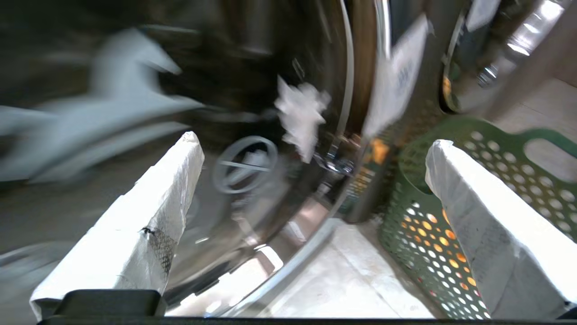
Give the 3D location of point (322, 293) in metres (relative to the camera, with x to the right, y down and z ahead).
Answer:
(0.083, 0.296, 0.671)

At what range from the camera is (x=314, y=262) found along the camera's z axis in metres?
0.717

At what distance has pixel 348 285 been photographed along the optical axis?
683mm

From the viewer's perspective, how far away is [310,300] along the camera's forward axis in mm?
661

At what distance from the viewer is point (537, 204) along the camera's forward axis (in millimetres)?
575

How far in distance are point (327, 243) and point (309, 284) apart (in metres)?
0.116

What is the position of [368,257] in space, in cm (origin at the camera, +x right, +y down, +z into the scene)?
(20.3, 23.2, 72.7)

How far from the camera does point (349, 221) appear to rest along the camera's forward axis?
757mm

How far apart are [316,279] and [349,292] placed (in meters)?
0.082

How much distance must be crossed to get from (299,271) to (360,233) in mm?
191

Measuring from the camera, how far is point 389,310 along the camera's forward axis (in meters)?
0.649

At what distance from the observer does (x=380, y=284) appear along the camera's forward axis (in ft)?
2.247

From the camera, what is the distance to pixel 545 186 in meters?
0.550

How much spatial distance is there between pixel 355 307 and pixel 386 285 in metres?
0.094
